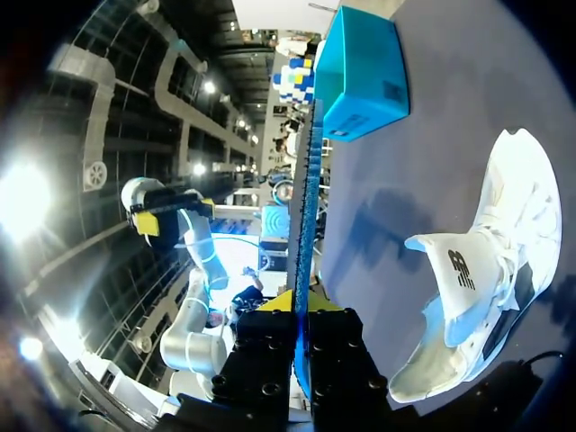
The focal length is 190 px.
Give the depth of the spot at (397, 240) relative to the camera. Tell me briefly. The spot at (397, 240) sits 34.9 cm from the camera.
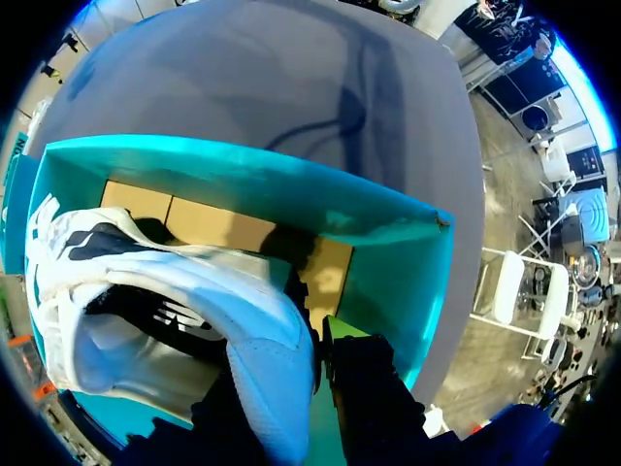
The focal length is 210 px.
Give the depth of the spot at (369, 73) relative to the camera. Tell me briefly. The spot at (369, 73) sits 24.7 cm from the camera.
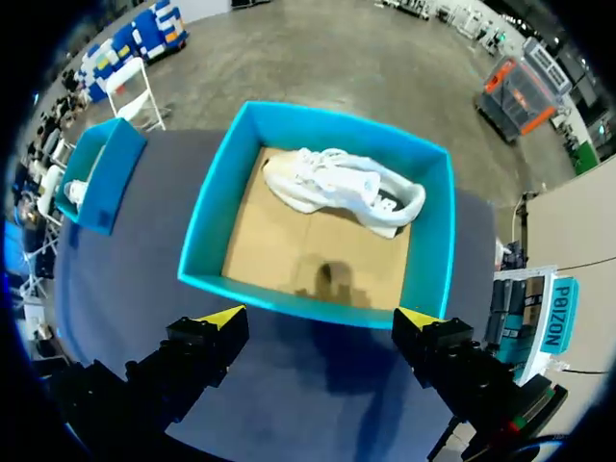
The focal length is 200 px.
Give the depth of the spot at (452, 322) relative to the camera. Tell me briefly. The spot at (452, 322) sits 7.5 cm from the camera.
